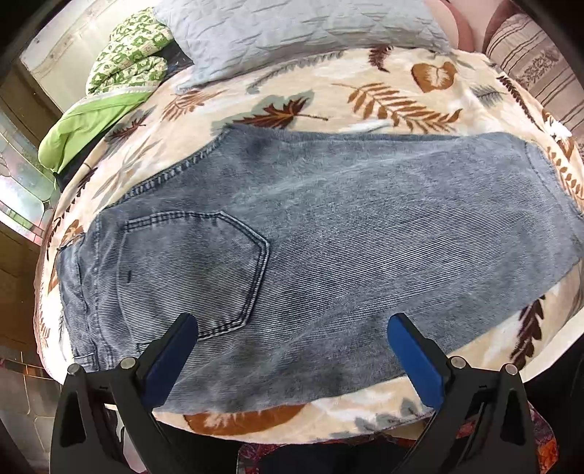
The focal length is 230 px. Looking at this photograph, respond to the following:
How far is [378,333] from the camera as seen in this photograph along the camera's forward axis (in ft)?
0.41

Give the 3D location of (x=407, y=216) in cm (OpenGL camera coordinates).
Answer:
(8.5, 2.5, -14.7)

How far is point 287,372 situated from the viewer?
0.12 m

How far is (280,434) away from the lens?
133 millimetres

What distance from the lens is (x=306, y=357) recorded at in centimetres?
12.4

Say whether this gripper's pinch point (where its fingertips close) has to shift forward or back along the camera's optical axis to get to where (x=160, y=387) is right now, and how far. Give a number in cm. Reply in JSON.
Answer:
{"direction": "back", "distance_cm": 6.9}

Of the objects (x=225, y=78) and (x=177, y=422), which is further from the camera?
(x=225, y=78)

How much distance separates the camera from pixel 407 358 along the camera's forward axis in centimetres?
8.1

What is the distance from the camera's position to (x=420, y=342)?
0.251 ft

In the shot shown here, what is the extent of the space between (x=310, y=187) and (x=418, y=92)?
0.881 feet

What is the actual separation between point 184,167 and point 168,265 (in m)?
0.11

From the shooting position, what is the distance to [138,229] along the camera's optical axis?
16.4 cm

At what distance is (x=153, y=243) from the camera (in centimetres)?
15.8

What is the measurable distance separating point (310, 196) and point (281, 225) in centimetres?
3.2

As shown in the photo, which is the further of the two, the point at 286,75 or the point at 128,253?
the point at 286,75

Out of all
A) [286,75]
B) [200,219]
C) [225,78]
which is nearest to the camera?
[200,219]

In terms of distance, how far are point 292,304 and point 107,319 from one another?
0.519 ft

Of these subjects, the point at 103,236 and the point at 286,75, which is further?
the point at 286,75

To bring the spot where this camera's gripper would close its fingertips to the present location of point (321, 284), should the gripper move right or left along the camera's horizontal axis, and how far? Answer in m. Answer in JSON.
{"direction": "right", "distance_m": 0.020}

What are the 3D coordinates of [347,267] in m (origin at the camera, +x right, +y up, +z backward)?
(0.037, -0.011, -0.145)

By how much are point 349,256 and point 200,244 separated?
0.367 ft

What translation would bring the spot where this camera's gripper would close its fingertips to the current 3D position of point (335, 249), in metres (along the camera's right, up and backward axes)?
(0.030, 0.035, -0.021)

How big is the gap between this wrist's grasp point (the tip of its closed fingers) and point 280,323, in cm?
1.6

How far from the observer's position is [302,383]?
0.12 m

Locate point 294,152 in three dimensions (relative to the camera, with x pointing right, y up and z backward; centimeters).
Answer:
(0.3, 9.1, -19.5)

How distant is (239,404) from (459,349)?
159 mm

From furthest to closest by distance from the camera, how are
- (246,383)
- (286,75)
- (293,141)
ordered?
(286,75), (293,141), (246,383)
